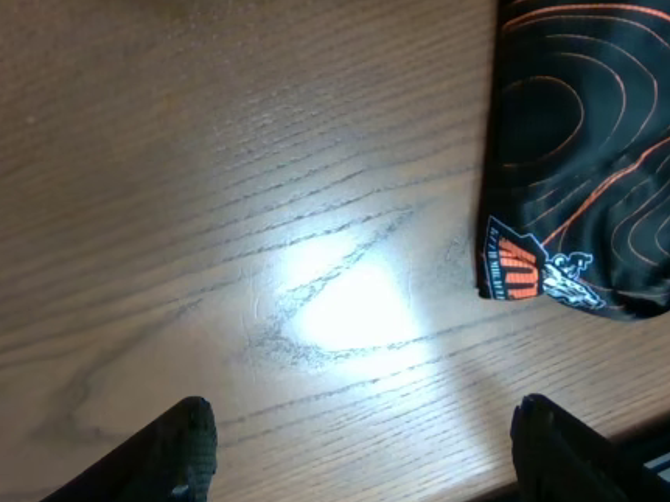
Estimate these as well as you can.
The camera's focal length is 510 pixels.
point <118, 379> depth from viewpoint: 254 millimetres
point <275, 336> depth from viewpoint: 255 millimetres
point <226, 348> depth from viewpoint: 254 millimetres
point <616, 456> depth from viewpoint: 66 millimetres
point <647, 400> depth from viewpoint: 305 millimetres
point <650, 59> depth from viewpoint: 205 millimetres
